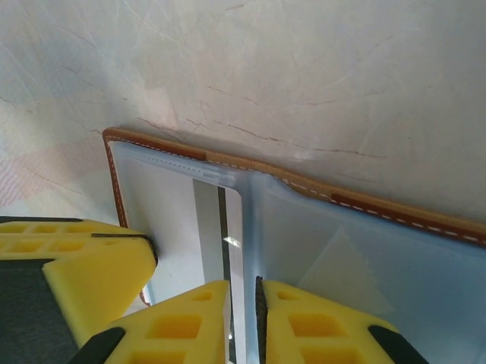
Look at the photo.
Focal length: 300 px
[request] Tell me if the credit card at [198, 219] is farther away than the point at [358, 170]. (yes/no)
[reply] yes
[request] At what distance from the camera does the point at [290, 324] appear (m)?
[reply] 0.064 m
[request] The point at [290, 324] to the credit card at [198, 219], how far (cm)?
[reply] 5.1 cm
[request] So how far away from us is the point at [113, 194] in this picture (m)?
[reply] 0.156 m
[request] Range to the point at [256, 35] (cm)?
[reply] 7.4 cm
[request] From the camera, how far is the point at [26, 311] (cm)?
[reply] 8.8 cm
